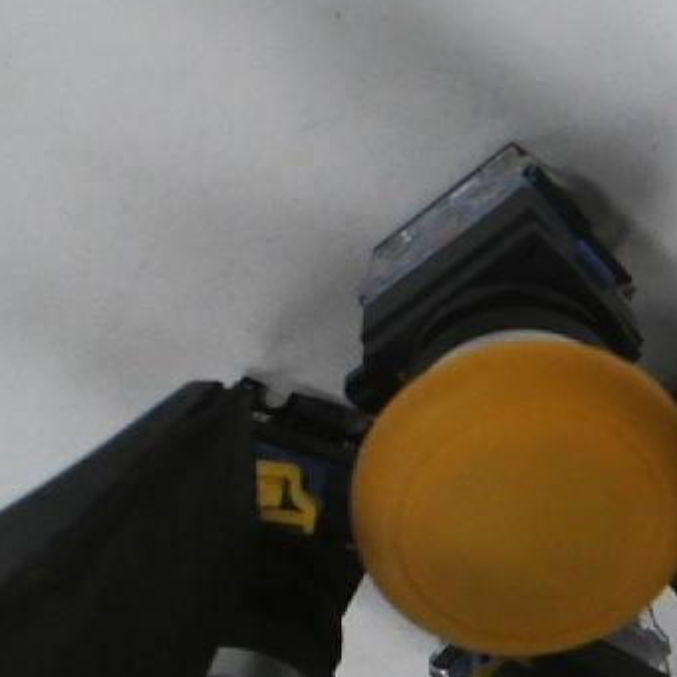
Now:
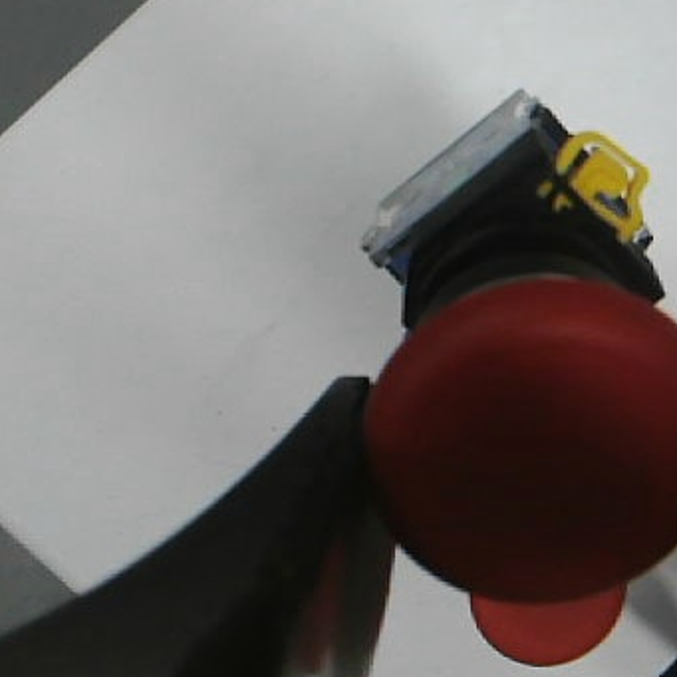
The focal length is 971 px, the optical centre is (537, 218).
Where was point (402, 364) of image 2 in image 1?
on the gripper
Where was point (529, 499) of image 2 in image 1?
moved
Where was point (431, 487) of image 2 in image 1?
moved
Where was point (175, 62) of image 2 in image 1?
out of view
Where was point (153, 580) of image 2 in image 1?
on the gripper
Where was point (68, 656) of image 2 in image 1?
on the gripper
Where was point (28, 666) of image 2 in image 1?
on the gripper
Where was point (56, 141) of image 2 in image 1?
out of view
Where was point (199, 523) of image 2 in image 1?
on the gripper
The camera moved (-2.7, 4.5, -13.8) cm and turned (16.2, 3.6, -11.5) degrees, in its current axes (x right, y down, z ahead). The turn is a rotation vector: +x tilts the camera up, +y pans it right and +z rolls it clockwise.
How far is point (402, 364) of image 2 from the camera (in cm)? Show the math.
In image 1: it moves with the camera, so can't triangulate
Estimated depth ≈ 10.5 cm
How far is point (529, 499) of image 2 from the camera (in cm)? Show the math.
In image 1: it moved, so can't triangulate
Estimated depth ≈ 10.4 cm
